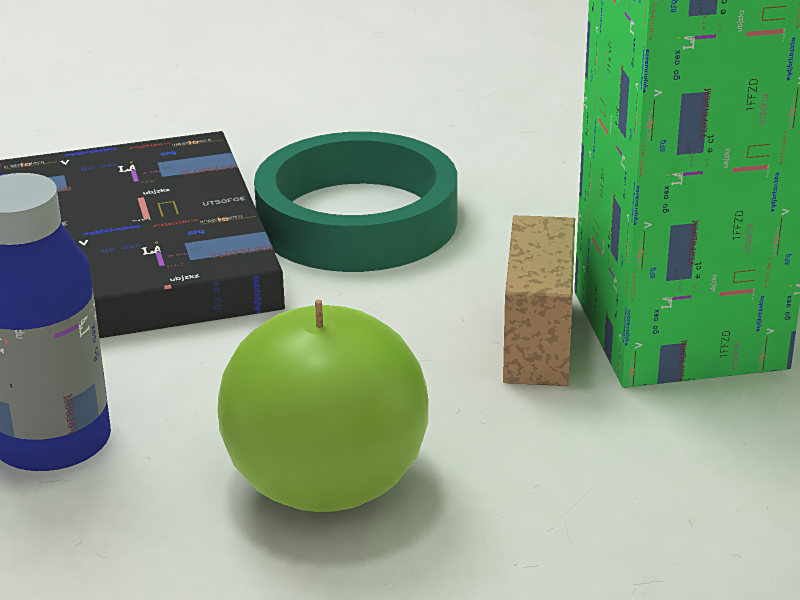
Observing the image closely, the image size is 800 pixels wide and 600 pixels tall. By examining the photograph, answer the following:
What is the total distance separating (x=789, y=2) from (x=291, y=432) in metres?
0.234

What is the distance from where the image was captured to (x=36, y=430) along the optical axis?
0.614 m

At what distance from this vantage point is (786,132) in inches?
24.21

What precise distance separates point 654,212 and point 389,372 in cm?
12.7

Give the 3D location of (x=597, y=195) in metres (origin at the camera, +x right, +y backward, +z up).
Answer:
(0.081, -0.673, 0.043)

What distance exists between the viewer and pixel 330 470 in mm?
564

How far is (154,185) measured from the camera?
776 millimetres

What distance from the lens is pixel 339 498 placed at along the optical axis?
0.573m

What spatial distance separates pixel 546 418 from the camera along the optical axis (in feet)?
2.127

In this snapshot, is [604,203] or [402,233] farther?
[402,233]

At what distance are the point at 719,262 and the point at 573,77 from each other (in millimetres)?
306

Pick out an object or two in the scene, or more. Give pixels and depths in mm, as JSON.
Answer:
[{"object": "box", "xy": [539, 301], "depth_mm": 646}]

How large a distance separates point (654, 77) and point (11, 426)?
27.0cm

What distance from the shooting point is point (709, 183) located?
621 mm

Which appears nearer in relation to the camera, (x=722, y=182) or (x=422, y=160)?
(x=722, y=182)

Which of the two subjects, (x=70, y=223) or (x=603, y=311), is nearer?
(x=603, y=311)

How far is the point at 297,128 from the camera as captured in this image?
0.873m

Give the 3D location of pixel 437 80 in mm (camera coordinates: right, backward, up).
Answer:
(21, -923, 123)
